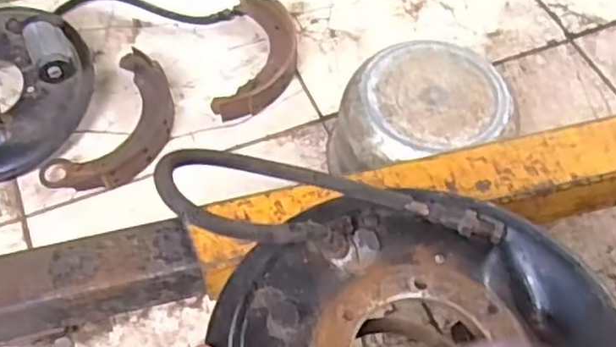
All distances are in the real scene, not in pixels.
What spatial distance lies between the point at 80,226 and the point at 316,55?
15.80 inches

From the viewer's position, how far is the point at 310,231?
1.413 feet

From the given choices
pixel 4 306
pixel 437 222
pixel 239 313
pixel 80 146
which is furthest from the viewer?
pixel 80 146

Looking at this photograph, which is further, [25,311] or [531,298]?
[25,311]

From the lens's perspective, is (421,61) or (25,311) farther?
(421,61)

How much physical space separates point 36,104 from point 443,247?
610 mm

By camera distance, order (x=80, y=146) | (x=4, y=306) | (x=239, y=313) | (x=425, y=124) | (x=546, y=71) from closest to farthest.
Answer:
(x=239, y=313)
(x=4, y=306)
(x=425, y=124)
(x=80, y=146)
(x=546, y=71)

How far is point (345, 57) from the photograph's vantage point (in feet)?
3.218

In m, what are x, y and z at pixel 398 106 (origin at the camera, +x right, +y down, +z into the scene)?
(0.102, -0.075, 0.776)

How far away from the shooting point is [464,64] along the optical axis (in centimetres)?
81.0

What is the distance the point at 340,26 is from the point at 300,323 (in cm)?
65.4

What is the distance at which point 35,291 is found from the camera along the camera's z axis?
1.974 feet

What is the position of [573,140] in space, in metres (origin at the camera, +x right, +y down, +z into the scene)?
(0.271, -0.033, 0.703)

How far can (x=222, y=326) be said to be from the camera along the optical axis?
43.5 cm

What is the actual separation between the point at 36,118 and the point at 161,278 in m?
0.358

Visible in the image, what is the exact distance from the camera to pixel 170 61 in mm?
982

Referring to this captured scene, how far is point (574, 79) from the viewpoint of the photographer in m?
0.967

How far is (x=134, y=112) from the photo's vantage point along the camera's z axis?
924 mm

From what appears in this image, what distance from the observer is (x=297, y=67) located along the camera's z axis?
0.962 metres

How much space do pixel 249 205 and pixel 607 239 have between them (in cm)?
45.9

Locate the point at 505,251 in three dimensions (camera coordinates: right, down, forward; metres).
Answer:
(0.141, 0.056, 0.487)

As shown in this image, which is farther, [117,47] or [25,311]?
[117,47]

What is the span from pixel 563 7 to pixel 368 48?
307 millimetres
